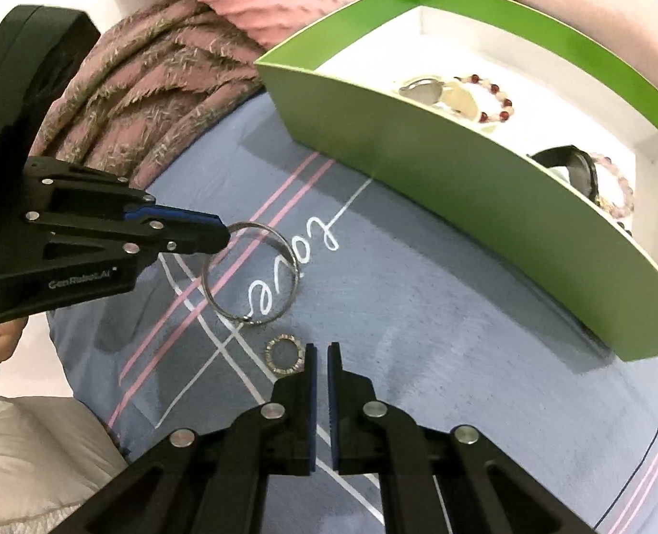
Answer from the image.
Query: Determine whether pixel column 338, row 39 is located at a distance greater than 30 centimetres from the camera.
Options: Yes | No
Result: No
Query: How far does the camera sit from pixel column 436, row 370?
Options: 8.1 centimetres | 13.5 centimetres
Result: 13.5 centimetres
Query: For this image, determine the depth of pixel column 237, row 193.
Options: 19.6 centimetres | 27.7 centimetres
Result: 19.6 centimetres
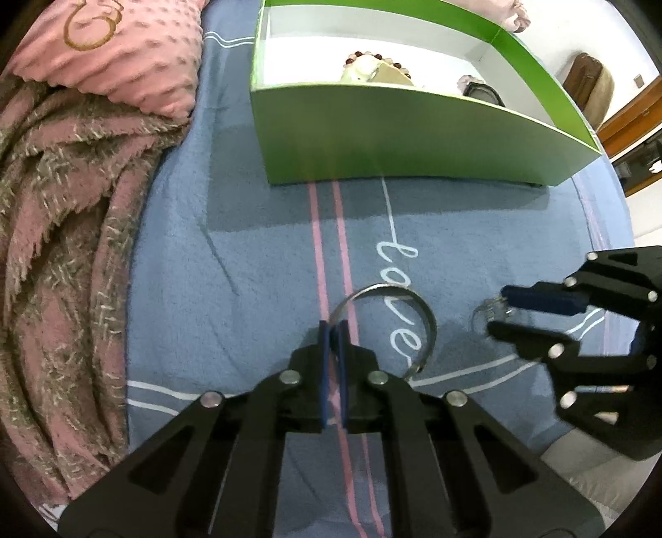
Query: Determine whether pixel column 149, row 367 is located at a distance greater than 20 centimetres from the camera.
Options: No | Yes
Result: No
Query: How far does the camera sit from pixel column 516, row 209?
Options: 34.2 centimetres | 16.5 centimetres
Result: 16.5 centimetres
Query: For this image, determine the depth of pixel column 360, row 461.
Options: 4.9 centimetres | 7.4 centimetres | 3.2 centimetres | 11.3 centimetres
Result: 11.3 centimetres
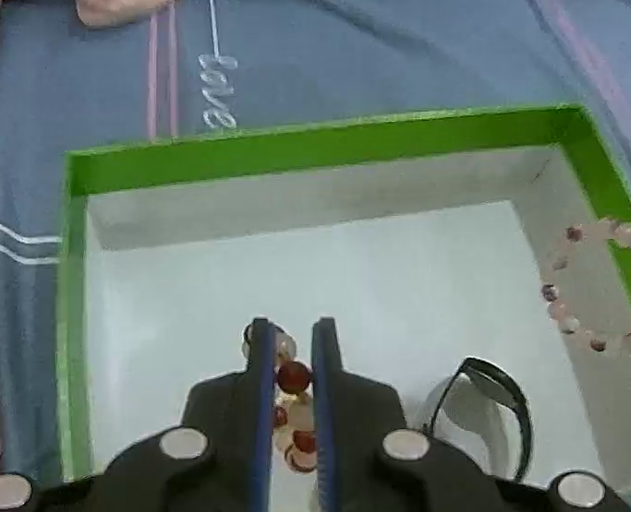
Query: Determine whether pixel column 8, row 426 is located at a distance greater than 10 centimetres from the camera.
Options: Yes | No
Result: Yes
Query: How far does the camera sit from pixel column 286, row 152?
Options: 41.9 centimetres | 26.6 centimetres | 66.0 centimetres
Result: 26.6 centimetres
Query: For this image, determine the depth of pixel column 11, row 403.
Options: 12.3 centimetres | 24.3 centimetres | 6.3 centimetres
Result: 24.3 centimetres
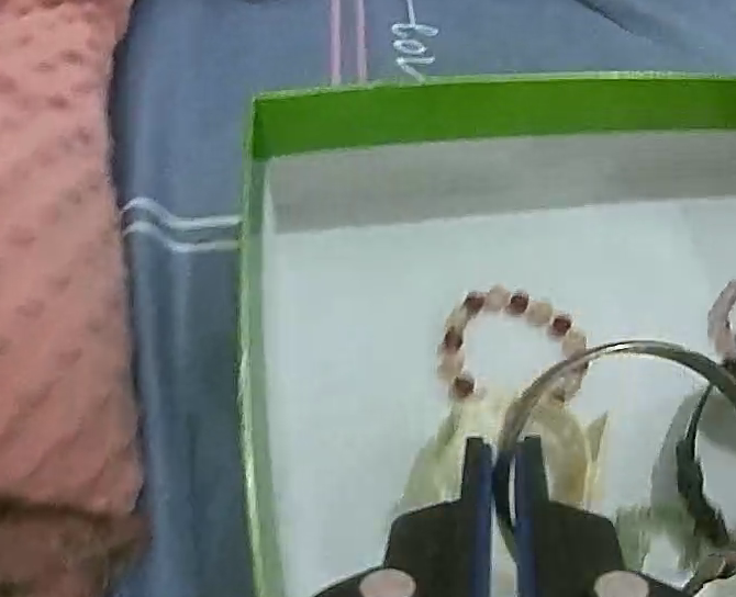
Query: Determine whether pixel column 173, row 72 is located at a distance greater than 60 centimetres from the camera.
Options: No | Yes
Result: No
Query: How far does the camera sit from pixel column 480, row 189?
Options: 11.8 centimetres | 29.3 centimetres | 18.6 centimetres
Result: 29.3 centimetres
Query: For this image, determine the depth of pixel column 180, row 60.
Options: 34.9 centimetres | 21.9 centimetres
Result: 34.9 centimetres
